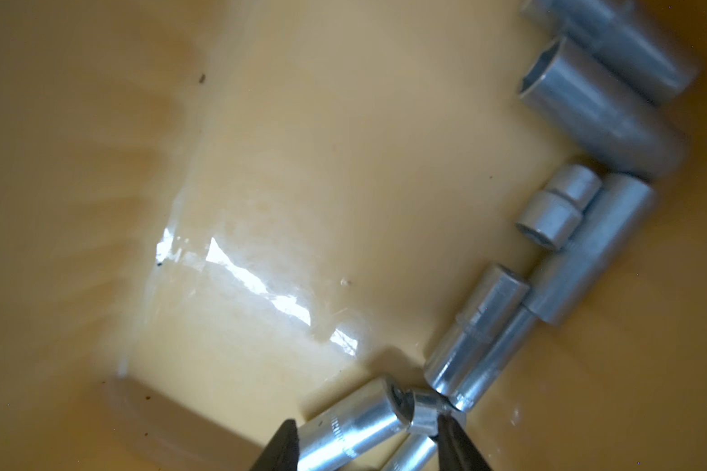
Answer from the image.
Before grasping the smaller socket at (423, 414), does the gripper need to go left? nope
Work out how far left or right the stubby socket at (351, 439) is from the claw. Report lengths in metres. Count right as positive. -0.009
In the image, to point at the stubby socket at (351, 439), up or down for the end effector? down
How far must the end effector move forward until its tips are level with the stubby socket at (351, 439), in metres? 0.014
